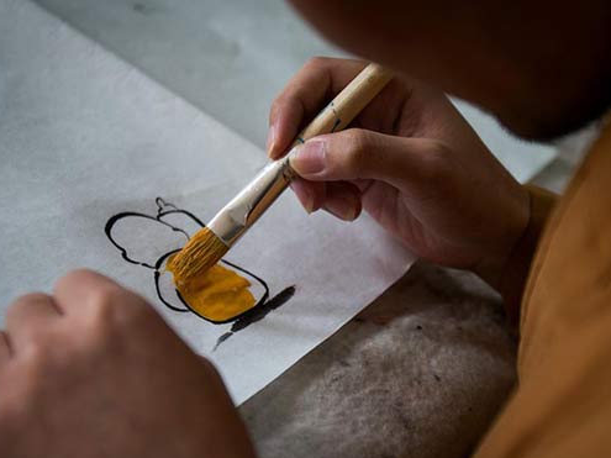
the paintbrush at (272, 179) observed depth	46.9cm
